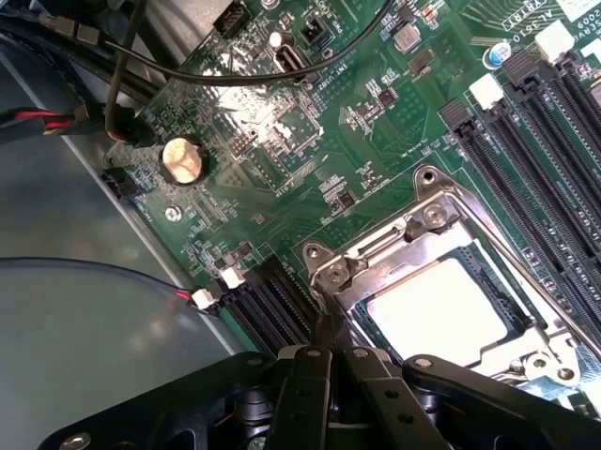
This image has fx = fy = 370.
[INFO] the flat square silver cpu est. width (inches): 1.7
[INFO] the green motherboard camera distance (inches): 5.9
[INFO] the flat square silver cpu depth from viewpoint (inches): 5.7
